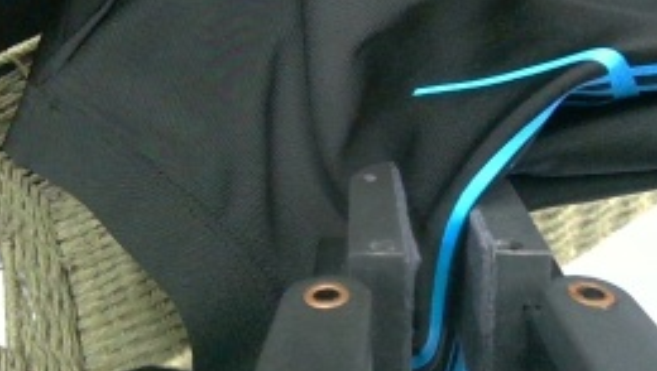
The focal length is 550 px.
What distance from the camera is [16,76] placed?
1.186 feet

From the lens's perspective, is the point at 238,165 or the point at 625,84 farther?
the point at 238,165

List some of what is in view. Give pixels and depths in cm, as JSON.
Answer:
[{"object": "cloth", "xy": [256, 102], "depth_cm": 15.7}, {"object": "basket", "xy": [29, 291], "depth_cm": 31.8}]

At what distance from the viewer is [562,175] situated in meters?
0.097

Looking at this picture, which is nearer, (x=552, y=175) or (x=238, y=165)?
(x=552, y=175)

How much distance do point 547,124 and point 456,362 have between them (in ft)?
0.145

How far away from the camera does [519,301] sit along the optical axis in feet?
0.235

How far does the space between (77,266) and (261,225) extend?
0.287m

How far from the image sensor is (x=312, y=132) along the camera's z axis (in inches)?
5.48

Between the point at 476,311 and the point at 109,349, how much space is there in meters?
0.309

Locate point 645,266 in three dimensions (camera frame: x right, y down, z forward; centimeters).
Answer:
(17.2, 4.4, 28.5)

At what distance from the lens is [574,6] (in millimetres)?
106

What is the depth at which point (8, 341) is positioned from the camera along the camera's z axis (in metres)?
0.284

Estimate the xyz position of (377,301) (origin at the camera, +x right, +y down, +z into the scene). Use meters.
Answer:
(0.007, 0.016, 0.074)

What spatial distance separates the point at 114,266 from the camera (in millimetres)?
374

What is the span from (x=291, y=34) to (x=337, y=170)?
0.054 m

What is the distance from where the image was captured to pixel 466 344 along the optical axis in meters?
0.083

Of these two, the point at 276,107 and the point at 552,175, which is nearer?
the point at 552,175
